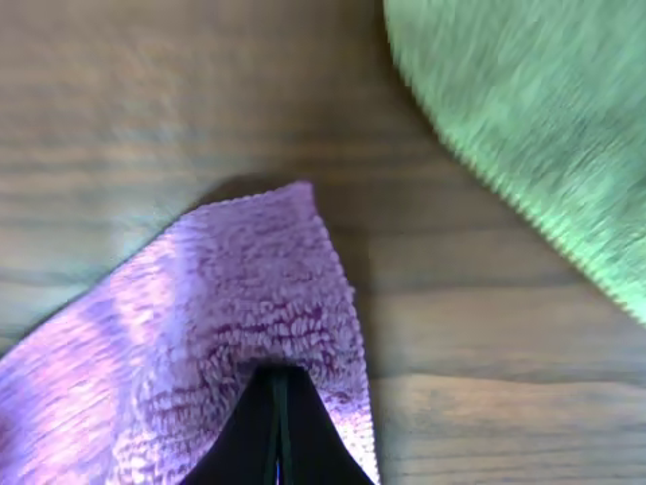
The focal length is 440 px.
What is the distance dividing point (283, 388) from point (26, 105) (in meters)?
0.098

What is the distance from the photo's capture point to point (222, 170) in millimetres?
114

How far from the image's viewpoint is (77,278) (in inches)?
4.64

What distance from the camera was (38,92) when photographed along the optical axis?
0.106 meters

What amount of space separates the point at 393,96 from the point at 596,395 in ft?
0.344

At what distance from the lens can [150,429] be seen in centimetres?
11.4

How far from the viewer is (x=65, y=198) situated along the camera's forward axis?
0.113m

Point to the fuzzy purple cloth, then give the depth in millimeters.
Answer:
[216, 310], 111 millimeters

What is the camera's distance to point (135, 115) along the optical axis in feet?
0.358

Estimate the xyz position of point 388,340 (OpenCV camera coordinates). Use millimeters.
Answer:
(18, 28, 127)

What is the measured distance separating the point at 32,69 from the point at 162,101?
3.5 centimetres

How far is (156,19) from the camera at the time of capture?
4.10 inches

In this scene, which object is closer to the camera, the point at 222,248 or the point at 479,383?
the point at 222,248

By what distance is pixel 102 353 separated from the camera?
0.385ft

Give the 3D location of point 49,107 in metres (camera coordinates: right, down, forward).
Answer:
(-0.072, -0.036, 0.107)

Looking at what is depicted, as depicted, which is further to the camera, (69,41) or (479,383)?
(479,383)

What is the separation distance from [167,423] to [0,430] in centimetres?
5.4

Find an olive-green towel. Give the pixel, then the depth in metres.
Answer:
(565,135), 0.107 metres
